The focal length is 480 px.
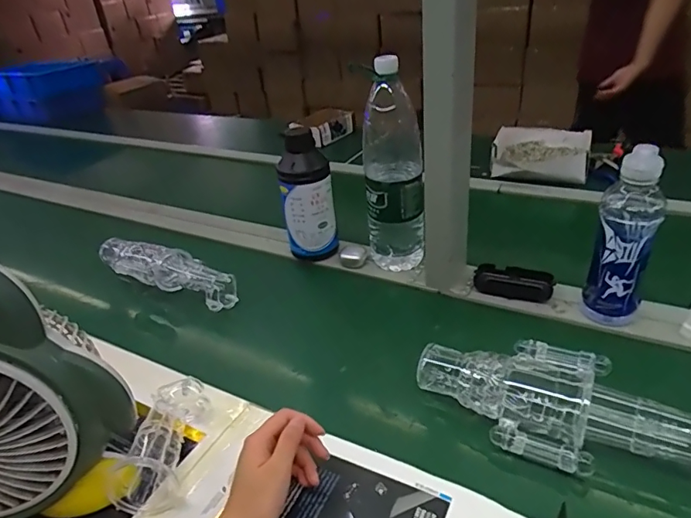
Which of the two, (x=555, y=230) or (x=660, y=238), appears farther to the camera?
(x=555, y=230)

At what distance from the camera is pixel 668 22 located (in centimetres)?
140.1

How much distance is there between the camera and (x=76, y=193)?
1263 mm

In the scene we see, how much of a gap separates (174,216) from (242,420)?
2.031 ft

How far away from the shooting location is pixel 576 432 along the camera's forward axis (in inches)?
19.17

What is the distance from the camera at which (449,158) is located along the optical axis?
0.624 meters

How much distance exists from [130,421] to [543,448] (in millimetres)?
415

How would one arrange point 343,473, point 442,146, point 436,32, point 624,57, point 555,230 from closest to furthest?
1. point 343,473
2. point 436,32
3. point 442,146
4. point 555,230
5. point 624,57

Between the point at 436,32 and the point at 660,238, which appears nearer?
the point at 436,32

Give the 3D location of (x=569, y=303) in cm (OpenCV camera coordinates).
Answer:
(31.9, 6.3, 68.9)

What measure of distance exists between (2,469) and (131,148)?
1.524 m

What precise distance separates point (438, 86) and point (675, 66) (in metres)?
1.370

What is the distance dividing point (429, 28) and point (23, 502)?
0.639 metres

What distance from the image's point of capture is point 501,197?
3.314 ft

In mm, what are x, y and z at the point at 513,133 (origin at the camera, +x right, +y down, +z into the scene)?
(395, -296, 1136)

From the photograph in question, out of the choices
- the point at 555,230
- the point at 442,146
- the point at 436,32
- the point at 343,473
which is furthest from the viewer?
the point at 555,230

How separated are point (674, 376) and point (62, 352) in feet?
2.149

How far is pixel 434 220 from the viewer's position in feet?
2.225

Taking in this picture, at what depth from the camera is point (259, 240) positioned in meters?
0.981

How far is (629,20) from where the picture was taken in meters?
1.603

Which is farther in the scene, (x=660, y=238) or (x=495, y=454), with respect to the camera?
(x=660, y=238)

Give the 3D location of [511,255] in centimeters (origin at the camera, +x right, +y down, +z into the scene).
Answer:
(35.5, -0.8, 102.8)

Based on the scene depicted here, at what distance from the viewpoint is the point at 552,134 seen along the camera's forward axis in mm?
1141
